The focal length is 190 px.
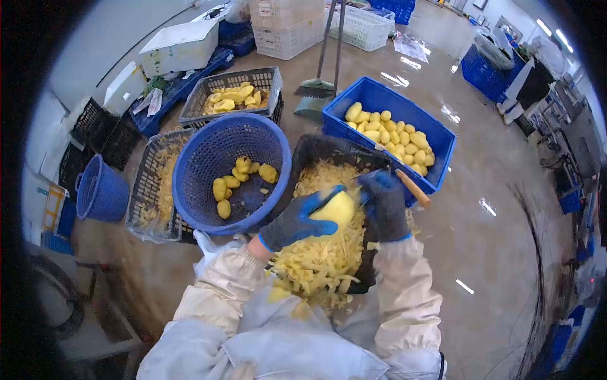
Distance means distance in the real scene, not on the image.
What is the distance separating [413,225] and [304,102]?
97.2 cm

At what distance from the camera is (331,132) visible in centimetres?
81.1

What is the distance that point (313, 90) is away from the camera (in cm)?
101.9

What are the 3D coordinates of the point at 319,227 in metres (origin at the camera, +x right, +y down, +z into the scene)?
(0.002, 0.043, 0.334)

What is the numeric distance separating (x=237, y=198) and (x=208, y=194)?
164 millimetres

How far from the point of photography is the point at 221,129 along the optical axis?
0.672 metres

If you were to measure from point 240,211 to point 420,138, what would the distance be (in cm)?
102.2

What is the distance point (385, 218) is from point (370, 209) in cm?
3.8

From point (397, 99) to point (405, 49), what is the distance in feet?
4.508

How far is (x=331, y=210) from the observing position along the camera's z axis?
0.353 meters

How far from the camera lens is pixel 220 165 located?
83.3cm

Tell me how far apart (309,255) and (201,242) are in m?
0.331

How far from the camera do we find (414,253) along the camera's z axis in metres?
0.313

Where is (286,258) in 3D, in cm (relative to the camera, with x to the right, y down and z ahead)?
(-9.9, 17.2, 57.7)

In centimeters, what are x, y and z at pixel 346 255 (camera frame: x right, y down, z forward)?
(10.5, 19.3, 69.1)

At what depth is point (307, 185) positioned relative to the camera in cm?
78.7

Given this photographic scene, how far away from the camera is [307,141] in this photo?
2.272 feet

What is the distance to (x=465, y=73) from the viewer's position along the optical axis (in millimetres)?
1437
